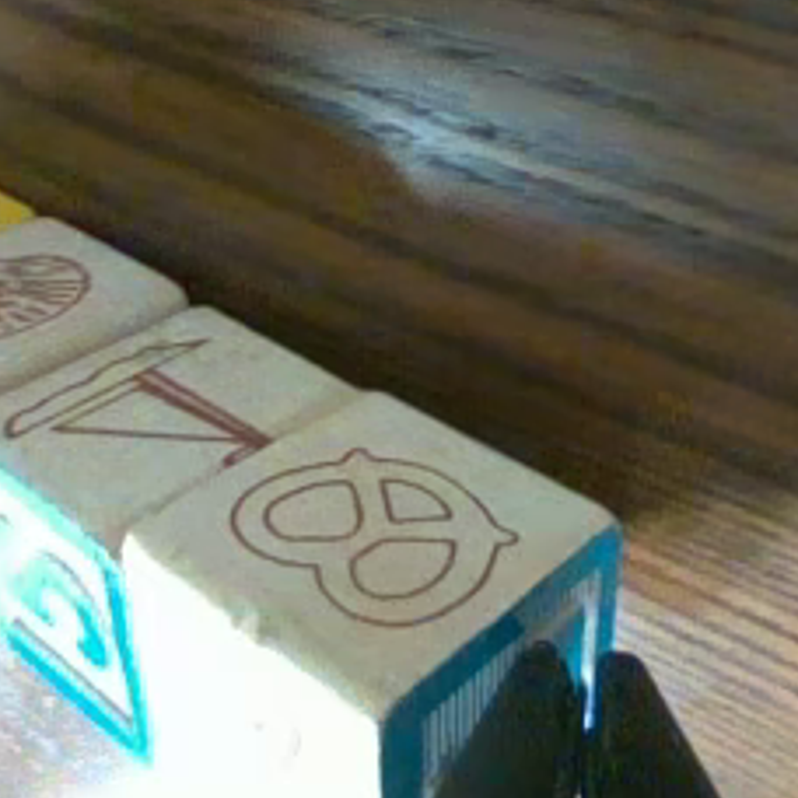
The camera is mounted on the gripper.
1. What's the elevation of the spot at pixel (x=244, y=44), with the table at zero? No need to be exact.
It's 0 inches up.
